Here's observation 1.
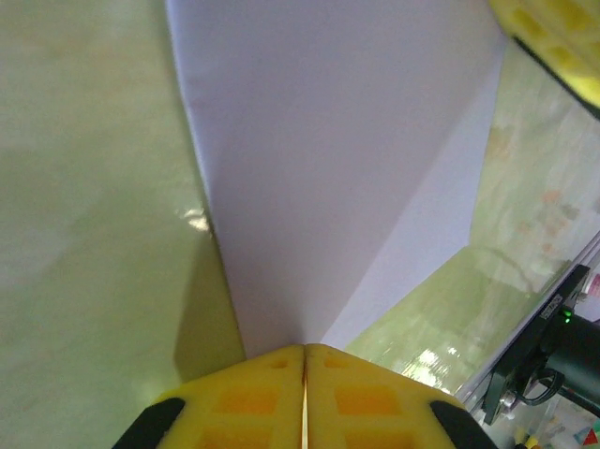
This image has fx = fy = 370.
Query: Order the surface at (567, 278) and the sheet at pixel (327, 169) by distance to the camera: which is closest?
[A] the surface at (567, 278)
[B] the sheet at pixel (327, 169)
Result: [B]
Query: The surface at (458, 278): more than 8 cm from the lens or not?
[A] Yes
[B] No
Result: [A]
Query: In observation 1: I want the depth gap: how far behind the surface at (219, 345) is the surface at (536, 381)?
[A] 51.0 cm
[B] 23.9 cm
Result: [B]
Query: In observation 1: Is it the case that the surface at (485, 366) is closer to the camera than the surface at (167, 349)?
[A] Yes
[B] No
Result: [B]
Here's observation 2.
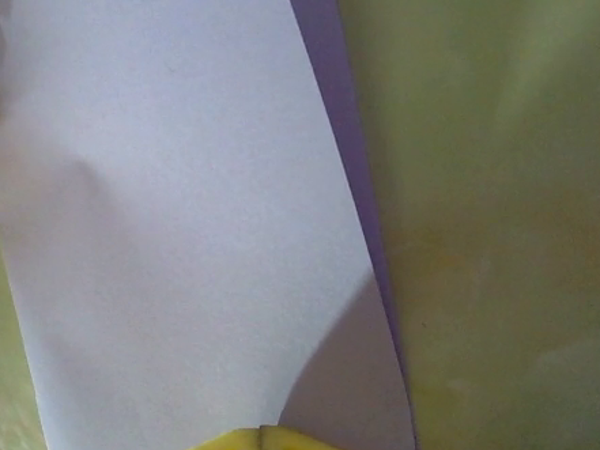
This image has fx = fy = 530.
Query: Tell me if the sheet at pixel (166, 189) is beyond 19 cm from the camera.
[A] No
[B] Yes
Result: [A]
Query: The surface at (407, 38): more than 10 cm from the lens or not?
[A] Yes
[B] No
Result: [B]
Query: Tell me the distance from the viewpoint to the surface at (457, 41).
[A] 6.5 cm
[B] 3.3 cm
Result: [A]
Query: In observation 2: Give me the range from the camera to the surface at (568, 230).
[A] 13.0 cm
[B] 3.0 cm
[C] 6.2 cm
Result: [C]
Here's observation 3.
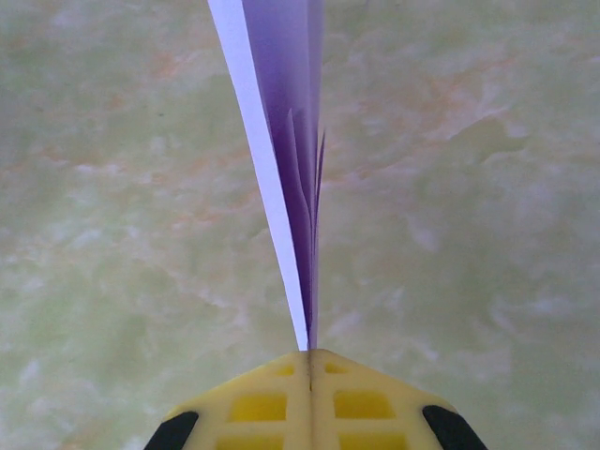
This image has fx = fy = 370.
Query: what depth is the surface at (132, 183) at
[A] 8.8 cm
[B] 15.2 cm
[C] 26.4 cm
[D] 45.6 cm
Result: [C]
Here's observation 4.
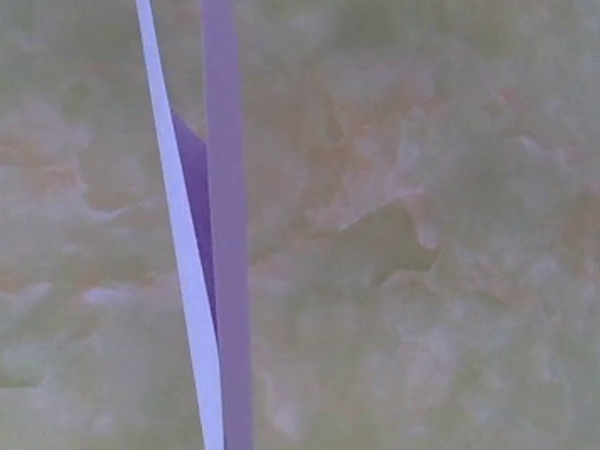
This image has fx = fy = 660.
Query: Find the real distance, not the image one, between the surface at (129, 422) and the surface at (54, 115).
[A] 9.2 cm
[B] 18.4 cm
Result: [A]
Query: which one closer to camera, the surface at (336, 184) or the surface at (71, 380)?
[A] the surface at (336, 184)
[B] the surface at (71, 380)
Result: [B]
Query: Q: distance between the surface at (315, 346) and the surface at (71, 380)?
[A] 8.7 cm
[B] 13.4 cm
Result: [A]
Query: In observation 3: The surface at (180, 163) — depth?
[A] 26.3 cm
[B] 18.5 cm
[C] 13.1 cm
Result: [A]
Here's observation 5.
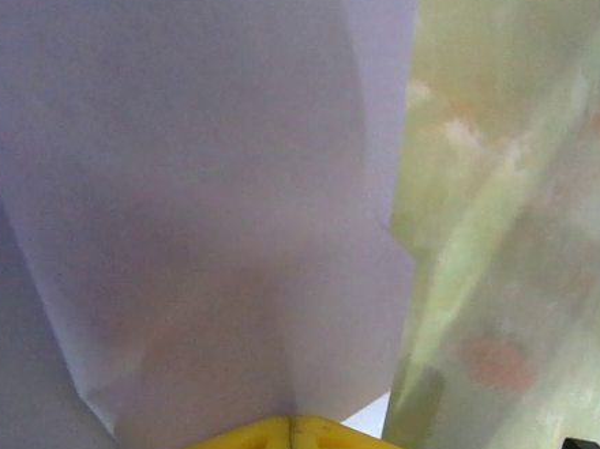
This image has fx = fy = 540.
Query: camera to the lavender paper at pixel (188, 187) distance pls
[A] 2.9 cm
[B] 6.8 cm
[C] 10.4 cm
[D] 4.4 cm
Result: [B]
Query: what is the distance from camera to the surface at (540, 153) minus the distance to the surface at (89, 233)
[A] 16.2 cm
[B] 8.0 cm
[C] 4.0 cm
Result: [B]
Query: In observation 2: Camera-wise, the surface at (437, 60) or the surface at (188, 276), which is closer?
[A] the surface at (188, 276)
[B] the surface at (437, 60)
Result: [B]
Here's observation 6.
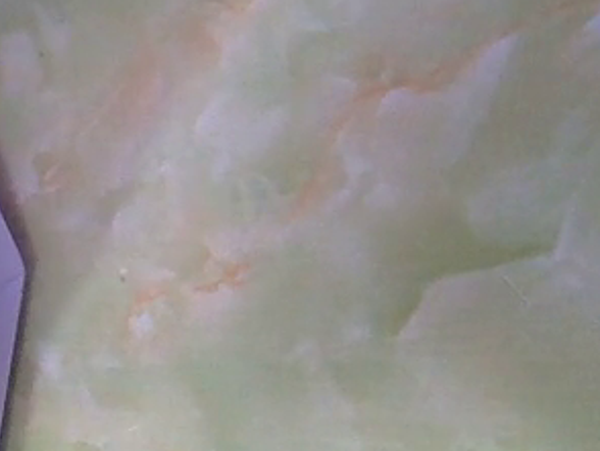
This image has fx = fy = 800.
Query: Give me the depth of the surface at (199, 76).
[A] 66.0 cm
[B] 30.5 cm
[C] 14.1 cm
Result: [C]
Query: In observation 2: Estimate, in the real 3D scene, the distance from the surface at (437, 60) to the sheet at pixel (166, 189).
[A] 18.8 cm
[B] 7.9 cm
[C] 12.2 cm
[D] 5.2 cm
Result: [D]
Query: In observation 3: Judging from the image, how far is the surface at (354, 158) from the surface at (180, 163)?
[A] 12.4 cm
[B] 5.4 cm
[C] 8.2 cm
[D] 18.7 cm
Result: [A]
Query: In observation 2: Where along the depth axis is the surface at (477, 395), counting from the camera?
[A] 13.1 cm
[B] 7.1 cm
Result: [B]
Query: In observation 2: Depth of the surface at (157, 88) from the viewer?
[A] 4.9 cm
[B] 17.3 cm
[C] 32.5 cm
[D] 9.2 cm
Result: [D]
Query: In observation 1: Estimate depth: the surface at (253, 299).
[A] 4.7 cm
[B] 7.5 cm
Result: [B]
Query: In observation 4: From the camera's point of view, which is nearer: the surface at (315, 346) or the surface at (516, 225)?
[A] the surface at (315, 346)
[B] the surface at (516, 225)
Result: [A]
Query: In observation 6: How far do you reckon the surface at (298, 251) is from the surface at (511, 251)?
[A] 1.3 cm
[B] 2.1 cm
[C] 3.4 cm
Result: [C]
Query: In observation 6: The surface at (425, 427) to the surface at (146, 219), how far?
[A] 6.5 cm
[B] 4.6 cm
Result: [A]
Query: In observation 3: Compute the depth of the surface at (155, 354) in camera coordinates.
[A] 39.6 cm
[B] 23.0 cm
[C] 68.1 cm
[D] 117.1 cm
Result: [B]
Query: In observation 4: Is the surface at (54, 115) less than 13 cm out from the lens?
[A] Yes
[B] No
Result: [B]
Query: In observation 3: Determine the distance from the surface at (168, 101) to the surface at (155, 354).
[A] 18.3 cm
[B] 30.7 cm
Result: [A]
